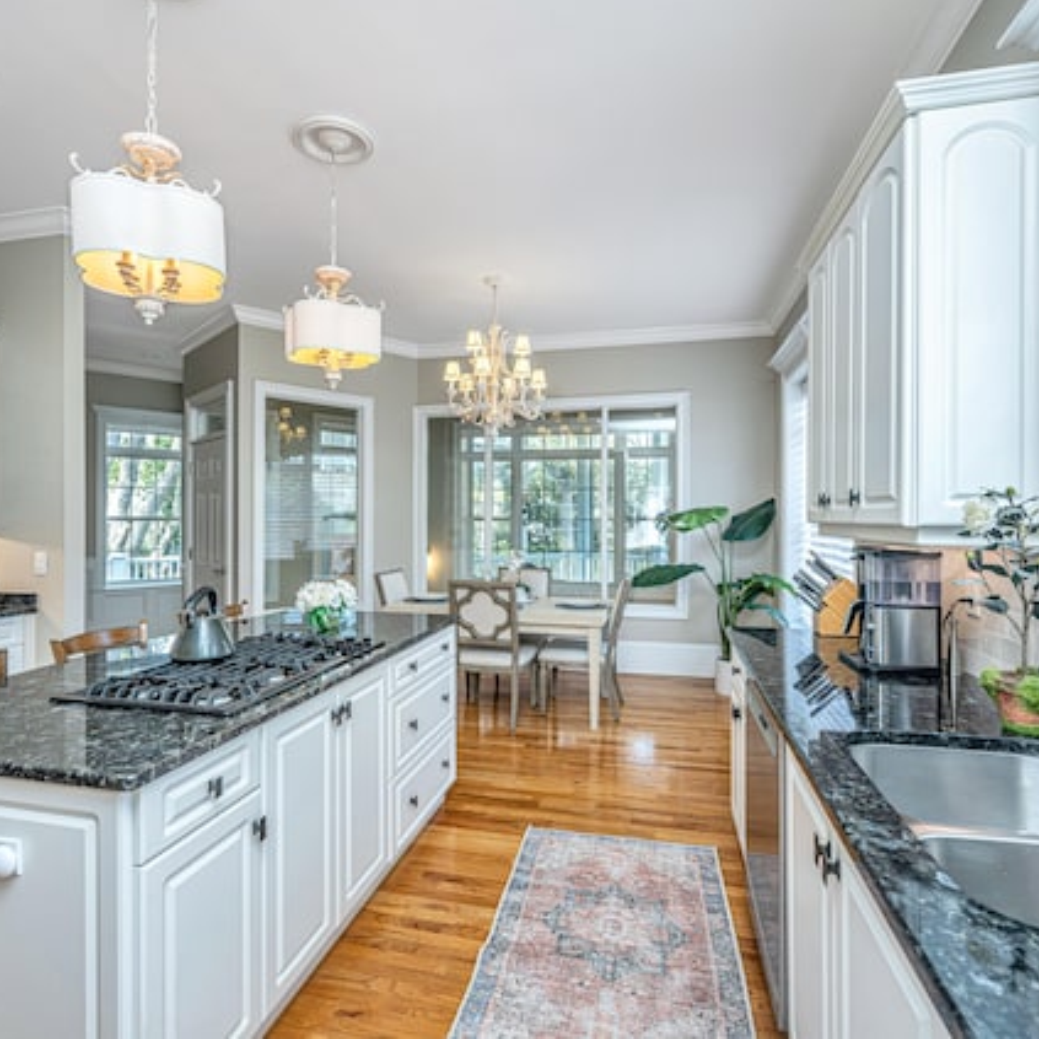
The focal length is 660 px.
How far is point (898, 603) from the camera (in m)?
2.033
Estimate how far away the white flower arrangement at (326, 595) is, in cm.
249.6
